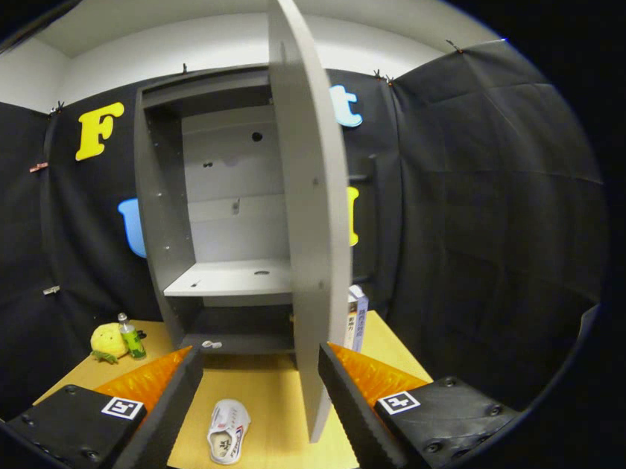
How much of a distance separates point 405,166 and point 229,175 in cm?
80.2

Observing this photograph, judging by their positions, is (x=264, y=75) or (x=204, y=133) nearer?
(x=264, y=75)

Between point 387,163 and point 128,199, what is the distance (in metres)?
1.117

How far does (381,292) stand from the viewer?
1.144 meters

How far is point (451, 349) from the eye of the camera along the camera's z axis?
83.0 cm

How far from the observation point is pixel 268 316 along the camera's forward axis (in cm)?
69.7

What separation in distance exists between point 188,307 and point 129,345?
25.8cm

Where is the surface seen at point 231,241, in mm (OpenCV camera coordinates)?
(-262, 25, 758)

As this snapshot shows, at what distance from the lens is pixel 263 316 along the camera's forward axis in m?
0.701

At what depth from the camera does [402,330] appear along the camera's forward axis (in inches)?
43.58

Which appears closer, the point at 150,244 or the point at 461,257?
the point at 150,244

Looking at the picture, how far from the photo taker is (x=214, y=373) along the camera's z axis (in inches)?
21.36

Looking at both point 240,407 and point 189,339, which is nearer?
point 240,407

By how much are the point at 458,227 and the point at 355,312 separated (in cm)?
59.7

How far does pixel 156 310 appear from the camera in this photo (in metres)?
0.804

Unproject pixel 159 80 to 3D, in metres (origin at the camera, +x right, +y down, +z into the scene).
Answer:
(-0.602, -0.804, 0.696)

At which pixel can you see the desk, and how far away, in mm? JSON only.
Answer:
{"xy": [269, 392], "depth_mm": 488}

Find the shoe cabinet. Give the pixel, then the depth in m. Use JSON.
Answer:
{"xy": [194, 214], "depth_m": 0.717}

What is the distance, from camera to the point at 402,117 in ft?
3.338
